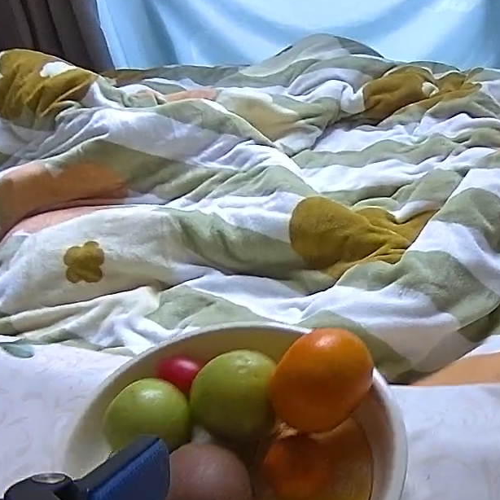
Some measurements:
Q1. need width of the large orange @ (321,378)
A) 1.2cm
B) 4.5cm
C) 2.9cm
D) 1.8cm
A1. B

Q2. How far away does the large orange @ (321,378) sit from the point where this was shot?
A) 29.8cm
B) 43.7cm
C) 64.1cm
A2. A

